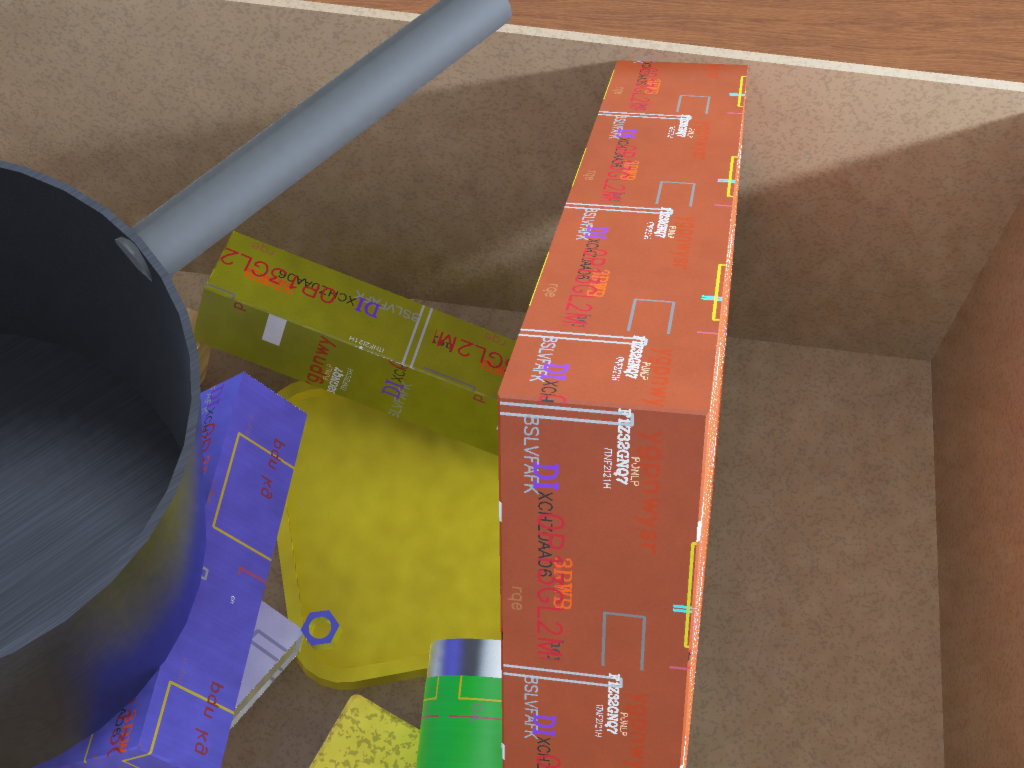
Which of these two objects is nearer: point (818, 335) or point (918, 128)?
point (918, 128)

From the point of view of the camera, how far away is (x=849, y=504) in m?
0.753

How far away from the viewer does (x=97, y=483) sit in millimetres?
571

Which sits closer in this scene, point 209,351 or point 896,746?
point 896,746

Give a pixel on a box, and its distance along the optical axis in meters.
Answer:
(620, 429), 0.381 meters

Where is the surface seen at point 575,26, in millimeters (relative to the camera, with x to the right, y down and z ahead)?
(78, -438, 1759)

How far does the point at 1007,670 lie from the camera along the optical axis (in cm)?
61.2

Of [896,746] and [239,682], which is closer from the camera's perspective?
[239,682]

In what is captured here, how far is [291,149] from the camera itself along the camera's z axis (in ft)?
1.696

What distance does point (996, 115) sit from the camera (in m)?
0.627

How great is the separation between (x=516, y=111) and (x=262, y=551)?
23.2 centimetres

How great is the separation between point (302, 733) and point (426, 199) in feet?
0.885

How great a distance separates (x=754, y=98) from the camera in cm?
63.6

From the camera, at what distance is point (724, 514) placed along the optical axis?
747 mm

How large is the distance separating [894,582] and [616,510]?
0.381 m

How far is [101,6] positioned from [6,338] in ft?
0.512

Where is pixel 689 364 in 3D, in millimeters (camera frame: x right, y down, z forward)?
(49, -5, 396)

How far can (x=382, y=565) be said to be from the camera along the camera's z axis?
723 mm
